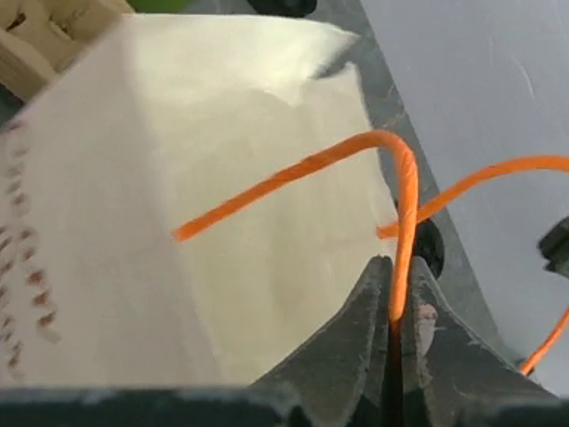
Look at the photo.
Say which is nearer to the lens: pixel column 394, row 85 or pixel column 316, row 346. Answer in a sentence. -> Pretty sure it's pixel column 316, row 346.
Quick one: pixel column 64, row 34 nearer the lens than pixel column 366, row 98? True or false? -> true
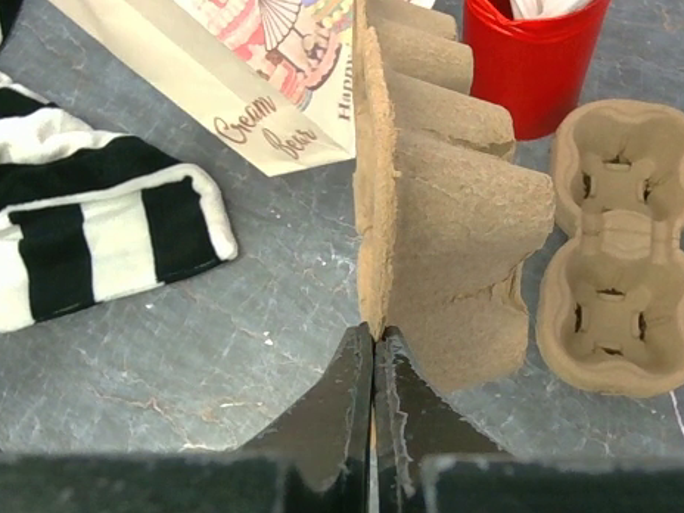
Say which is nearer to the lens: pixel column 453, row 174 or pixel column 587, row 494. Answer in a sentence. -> Pretty sure it's pixel column 587, row 494.
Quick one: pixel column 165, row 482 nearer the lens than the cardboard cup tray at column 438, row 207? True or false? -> true
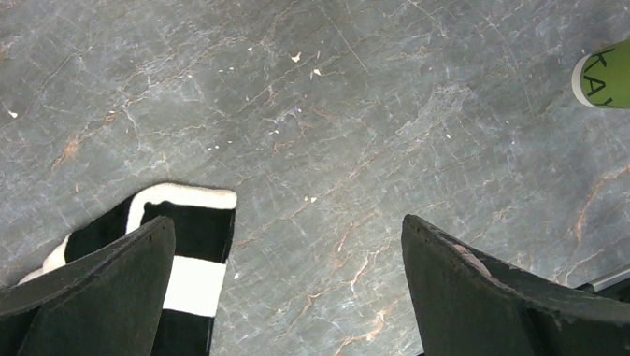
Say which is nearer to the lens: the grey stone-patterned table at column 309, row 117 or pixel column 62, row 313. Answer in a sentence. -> Pretty sure it's pixel column 62, row 313.
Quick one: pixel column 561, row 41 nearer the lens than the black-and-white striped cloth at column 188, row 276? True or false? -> false
